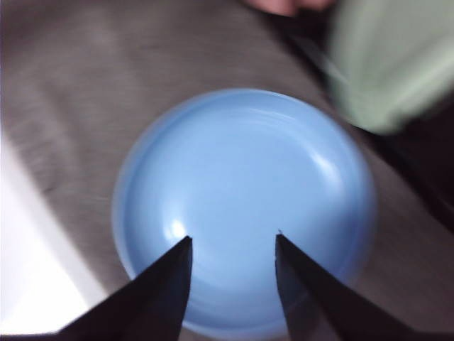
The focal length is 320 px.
Q1. Fingertips: closer than 0.3 metres to the blue plate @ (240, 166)? (Y/N)
A1. Y

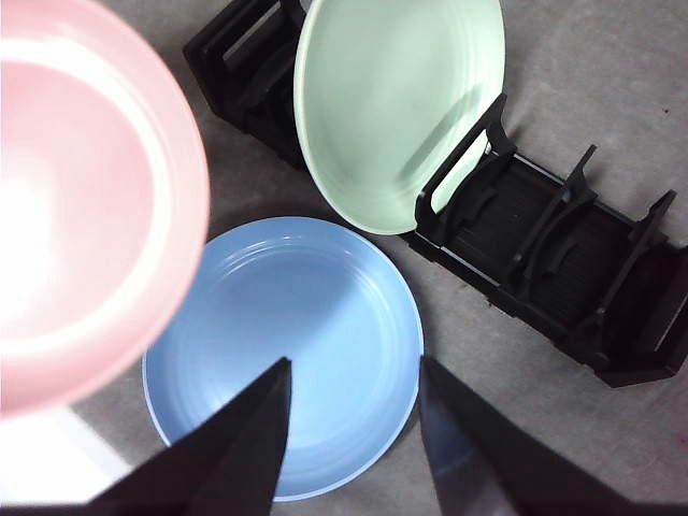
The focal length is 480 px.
Q2. Fingertips: closer than 0.17 metres to the pale green plate @ (398, 75)? (Y/N)
A2. N

